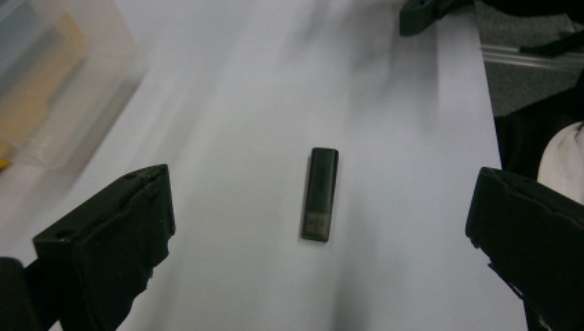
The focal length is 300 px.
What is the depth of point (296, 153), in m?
0.210
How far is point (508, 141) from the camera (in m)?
0.269
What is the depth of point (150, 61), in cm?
27.0
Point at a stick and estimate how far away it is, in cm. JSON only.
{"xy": [320, 193], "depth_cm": 18.6}
